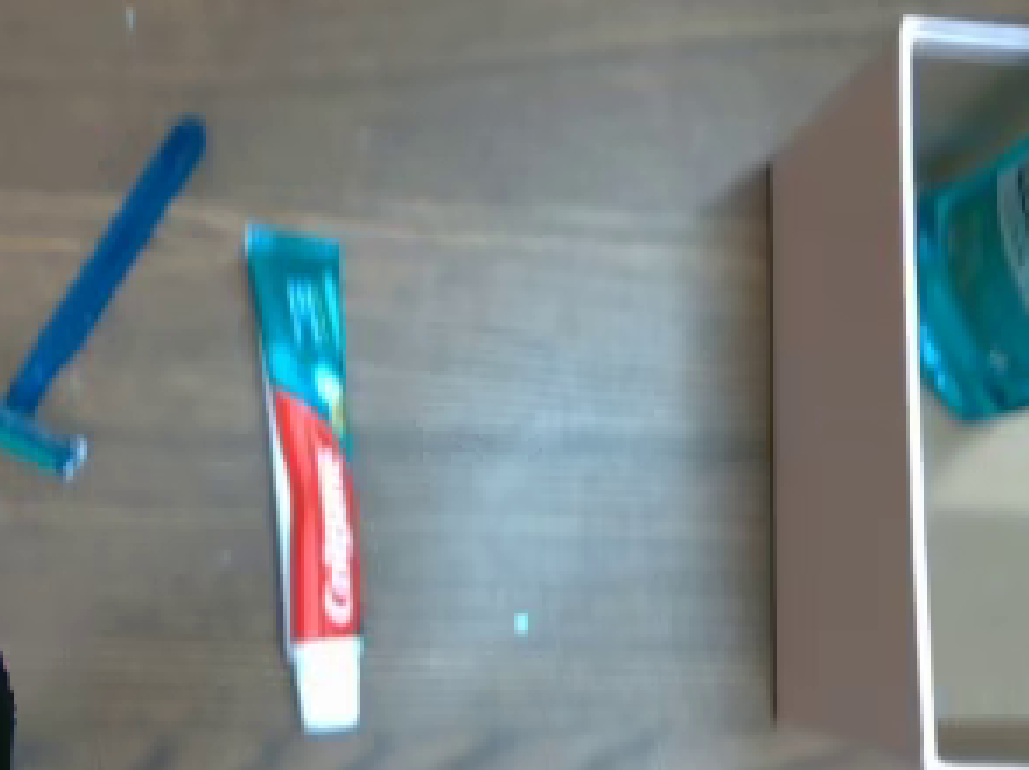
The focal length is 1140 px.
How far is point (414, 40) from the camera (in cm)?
38.3
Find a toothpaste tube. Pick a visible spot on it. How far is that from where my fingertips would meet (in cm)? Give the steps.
Where the fingertips would meet: at (535, 713), depth ≈ 9.5 cm
Toothpaste tube: at (288, 257), depth ≈ 34.6 cm
Ahead = object depth - fingertip depth = 34.6 - 9.5 = 25.1 cm
Right of the fingertips ≈ -7.7 cm
Down from the fingertips ≈ -5.0 cm
Total distance = sqrt(ahead^2 + right^2 + down^2) = sqrt(25.1^2 + (-7.7)^2 + (-5.0)^2) = 26.7 cm
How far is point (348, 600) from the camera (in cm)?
32.1
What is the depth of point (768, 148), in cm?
39.3
